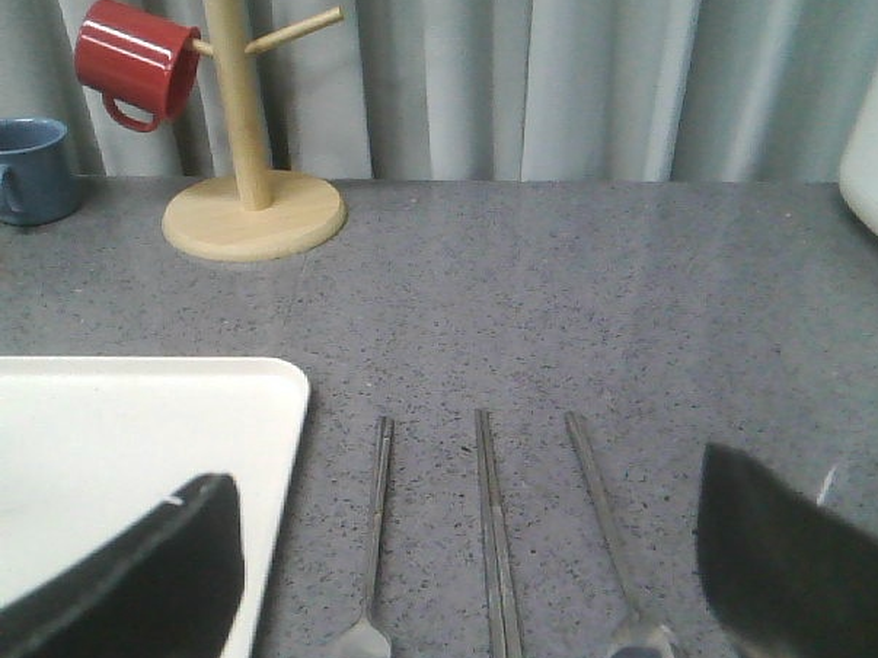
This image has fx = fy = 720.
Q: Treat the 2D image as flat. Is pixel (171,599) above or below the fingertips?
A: below
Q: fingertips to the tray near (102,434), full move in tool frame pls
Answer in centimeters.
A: 20.5 cm to the left, 12.8 cm down, 25.6 cm forward
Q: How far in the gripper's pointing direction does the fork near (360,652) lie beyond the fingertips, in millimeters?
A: 140 mm
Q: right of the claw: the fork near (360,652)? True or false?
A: false
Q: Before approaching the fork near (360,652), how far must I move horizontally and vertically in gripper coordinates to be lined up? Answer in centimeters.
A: 4.7 cm to the left, 16.8 cm down
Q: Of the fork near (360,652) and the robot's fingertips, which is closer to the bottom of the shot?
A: the fork near (360,652)
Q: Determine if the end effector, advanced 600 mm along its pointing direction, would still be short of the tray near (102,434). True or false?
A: false
